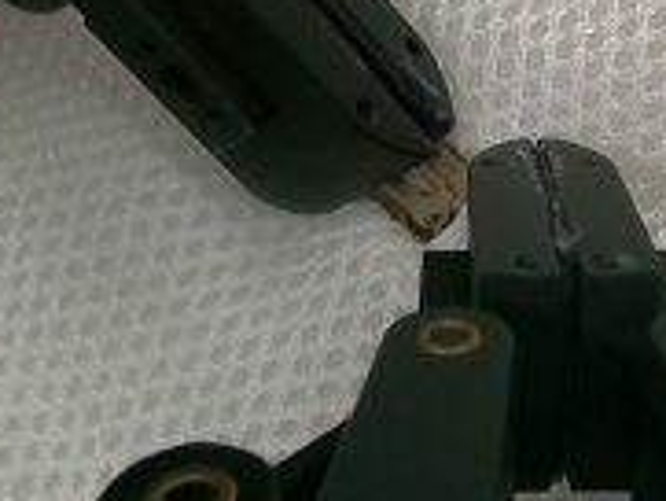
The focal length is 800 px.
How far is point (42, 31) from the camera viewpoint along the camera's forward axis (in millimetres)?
138

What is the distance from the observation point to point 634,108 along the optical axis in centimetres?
9.1

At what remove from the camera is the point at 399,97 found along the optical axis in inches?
3.65

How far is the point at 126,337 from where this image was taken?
11.0cm

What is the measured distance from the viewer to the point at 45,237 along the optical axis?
0.12m

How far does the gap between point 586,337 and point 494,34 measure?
0.152 ft

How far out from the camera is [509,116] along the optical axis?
9.9cm

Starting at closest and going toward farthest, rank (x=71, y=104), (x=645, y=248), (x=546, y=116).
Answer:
1. (x=645, y=248)
2. (x=546, y=116)
3. (x=71, y=104)

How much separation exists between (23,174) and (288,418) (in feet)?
0.18

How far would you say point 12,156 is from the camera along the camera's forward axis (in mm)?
126

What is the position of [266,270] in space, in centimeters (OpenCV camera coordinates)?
(-0.8, 0.2, 10.5)

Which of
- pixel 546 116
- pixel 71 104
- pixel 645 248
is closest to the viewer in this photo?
pixel 645 248

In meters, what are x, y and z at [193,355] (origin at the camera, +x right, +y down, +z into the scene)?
(-0.017, 0.013, 0.106)

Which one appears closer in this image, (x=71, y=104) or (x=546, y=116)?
(x=546, y=116)

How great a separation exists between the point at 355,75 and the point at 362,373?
0.116 feet

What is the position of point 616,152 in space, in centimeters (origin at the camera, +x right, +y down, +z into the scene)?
(3.4, -1.2, 9.2)

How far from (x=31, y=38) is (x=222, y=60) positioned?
51 millimetres

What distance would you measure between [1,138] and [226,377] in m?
0.05

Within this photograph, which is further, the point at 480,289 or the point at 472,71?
the point at 472,71

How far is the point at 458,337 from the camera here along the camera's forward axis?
0.07 metres

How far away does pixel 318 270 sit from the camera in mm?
103

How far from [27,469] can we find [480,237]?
64 mm

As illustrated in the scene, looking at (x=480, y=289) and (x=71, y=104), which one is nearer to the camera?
(x=480, y=289)
